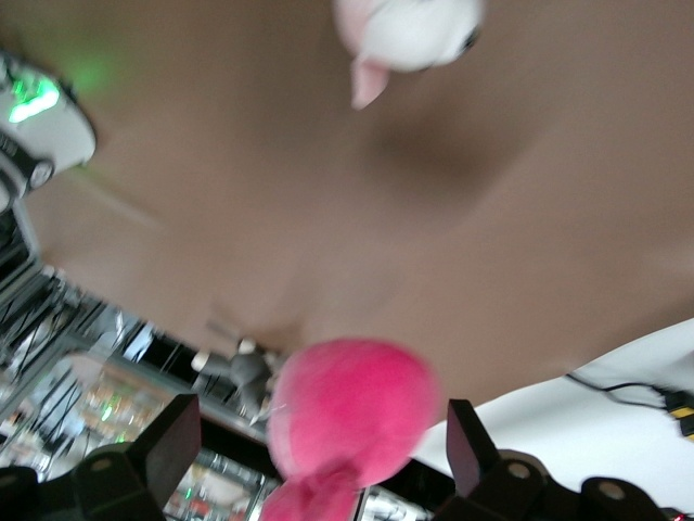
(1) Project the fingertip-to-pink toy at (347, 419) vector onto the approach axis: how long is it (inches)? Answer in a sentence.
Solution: Counting only the direction the gripper points, the pink toy at (347, 419) is ahead of the jaw tips by 4.3 inches.
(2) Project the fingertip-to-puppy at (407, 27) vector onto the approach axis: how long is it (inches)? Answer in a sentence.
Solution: Counting only the direction the gripper points, the puppy at (407, 27) is ahead of the jaw tips by 7.9 inches.
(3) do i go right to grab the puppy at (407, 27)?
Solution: yes
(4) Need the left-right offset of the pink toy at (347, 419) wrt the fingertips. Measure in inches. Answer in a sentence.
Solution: With respect to the gripper tips, the lateral displacement of the pink toy at (347, 419) is 0.3 inches to the right.
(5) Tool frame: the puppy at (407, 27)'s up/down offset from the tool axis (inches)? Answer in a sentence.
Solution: In the eye-in-hand camera, the up/down gap between the gripper's aim and the puppy at (407, 27) is 9.5 inches up.
